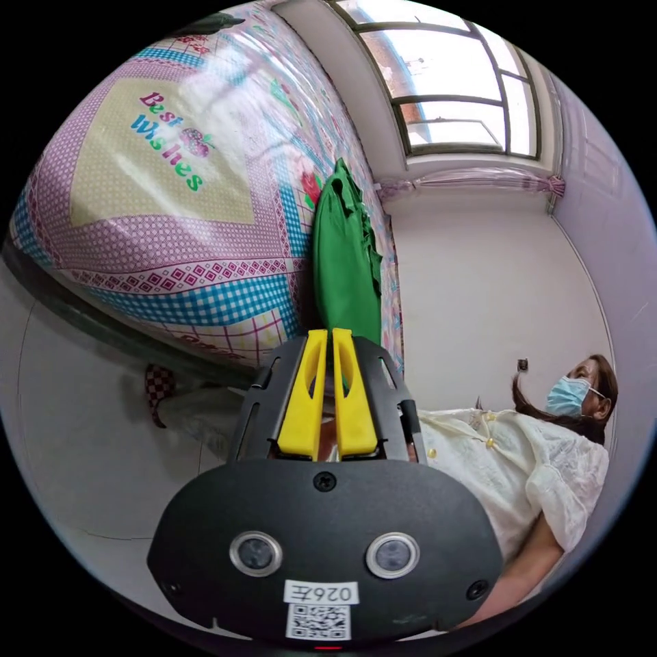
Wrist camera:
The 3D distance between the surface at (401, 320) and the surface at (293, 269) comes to 1.393 m.
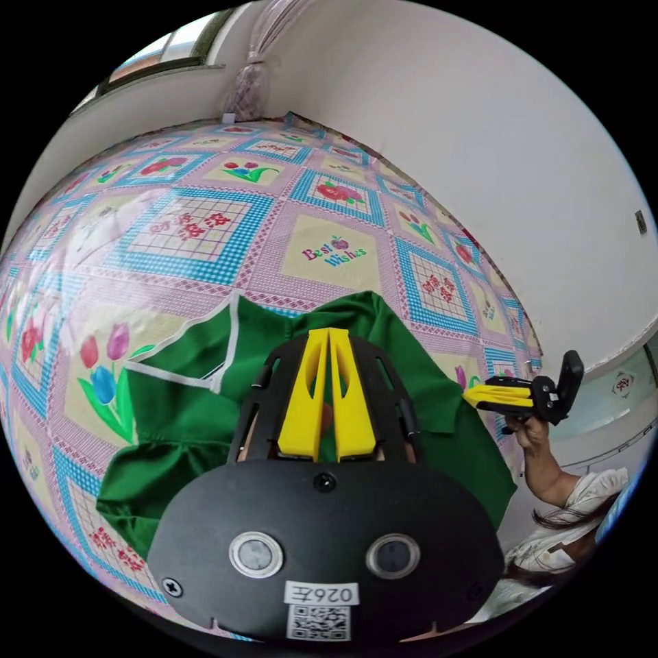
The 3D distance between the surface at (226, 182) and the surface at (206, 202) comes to 0.092 m.
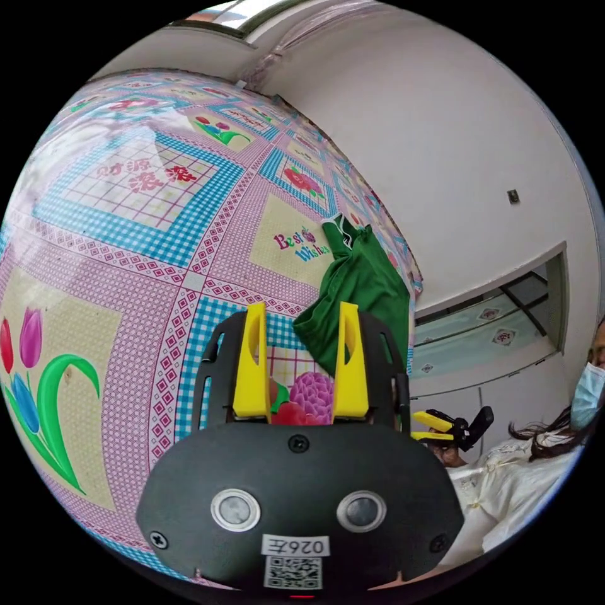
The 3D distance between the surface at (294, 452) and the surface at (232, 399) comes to 0.035 m.
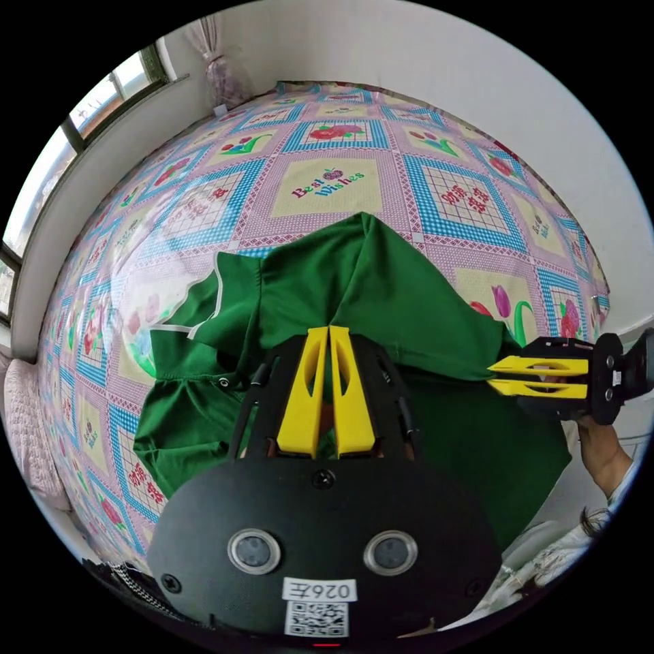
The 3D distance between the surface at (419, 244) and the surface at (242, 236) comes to 0.247 m.
